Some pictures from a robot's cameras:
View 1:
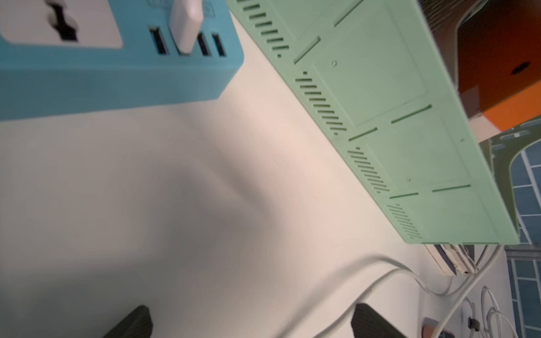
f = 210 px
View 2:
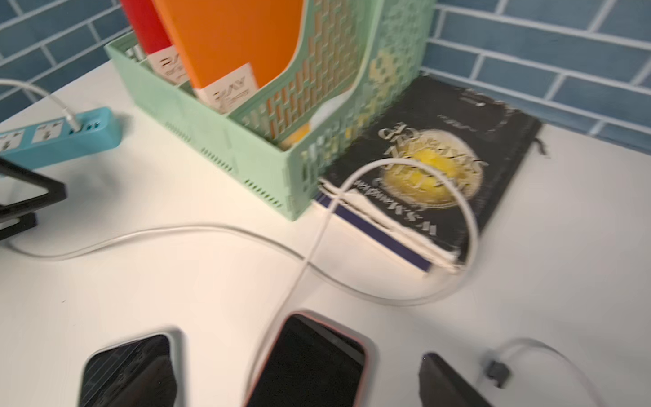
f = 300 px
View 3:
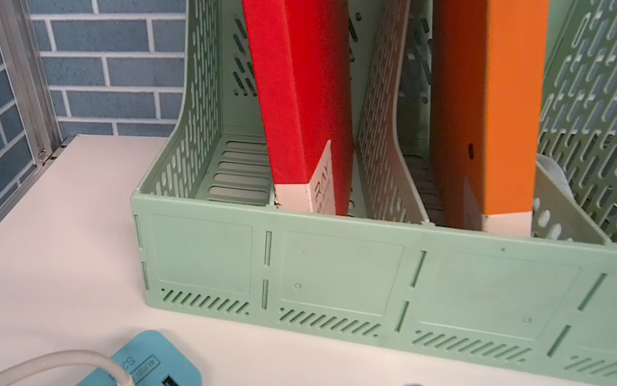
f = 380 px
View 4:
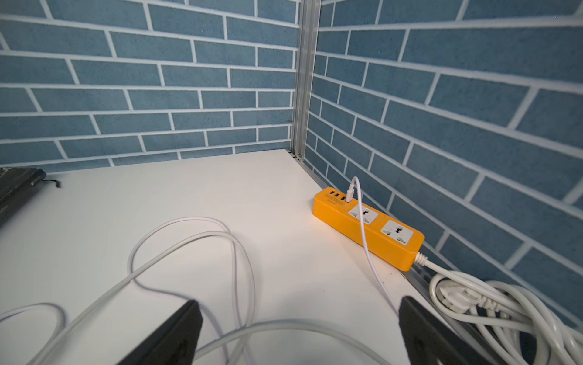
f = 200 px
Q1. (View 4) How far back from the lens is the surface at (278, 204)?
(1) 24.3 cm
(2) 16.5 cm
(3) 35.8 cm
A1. (3) 35.8 cm

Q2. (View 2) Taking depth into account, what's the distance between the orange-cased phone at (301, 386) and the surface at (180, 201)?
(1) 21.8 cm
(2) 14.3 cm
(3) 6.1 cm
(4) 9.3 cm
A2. (1) 21.8 cm

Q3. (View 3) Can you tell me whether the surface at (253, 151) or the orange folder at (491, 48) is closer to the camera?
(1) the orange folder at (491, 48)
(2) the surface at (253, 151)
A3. (1) the orange folder at (491, 48)

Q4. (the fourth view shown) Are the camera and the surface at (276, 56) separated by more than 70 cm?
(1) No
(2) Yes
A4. (1) No

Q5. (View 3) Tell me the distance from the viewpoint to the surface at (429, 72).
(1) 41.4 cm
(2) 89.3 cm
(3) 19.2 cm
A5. (1) 41.4 cm

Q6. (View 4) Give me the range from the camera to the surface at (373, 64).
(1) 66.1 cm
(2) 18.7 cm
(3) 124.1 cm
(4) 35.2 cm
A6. (4) 35.2 cm

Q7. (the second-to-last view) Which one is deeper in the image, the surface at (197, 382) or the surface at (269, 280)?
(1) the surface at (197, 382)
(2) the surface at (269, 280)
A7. (2) the surface at (269, 280)

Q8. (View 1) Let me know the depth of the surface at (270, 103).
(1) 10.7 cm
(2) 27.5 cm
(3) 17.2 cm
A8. (3) 17.2 cm

